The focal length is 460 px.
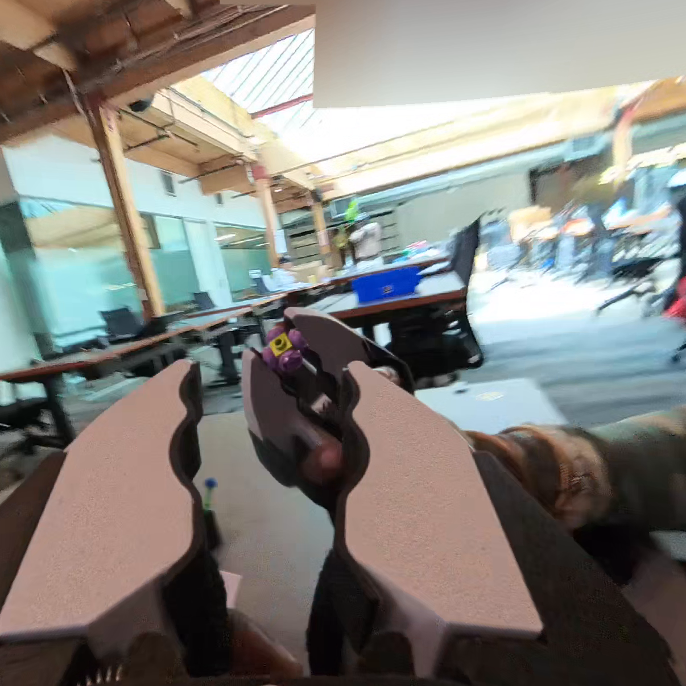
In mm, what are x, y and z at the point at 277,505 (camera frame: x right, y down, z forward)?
(-69, 165, 433)

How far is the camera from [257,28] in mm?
4076

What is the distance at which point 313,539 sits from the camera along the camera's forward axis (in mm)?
367

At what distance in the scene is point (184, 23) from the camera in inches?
159.79

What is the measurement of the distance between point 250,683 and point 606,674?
0.143 feet

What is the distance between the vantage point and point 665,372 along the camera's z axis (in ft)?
9.284

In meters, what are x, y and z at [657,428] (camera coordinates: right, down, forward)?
(0.202, 0.061, 0.336)

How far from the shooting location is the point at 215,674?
209mm

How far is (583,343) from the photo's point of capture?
148.29 inches

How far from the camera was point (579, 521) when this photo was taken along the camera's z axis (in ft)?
0.979

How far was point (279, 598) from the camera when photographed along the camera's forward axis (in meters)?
0.297

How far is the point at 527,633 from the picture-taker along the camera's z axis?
2.40 inches

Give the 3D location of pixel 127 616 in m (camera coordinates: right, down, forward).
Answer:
(-0.030, 0.038, 0.055)
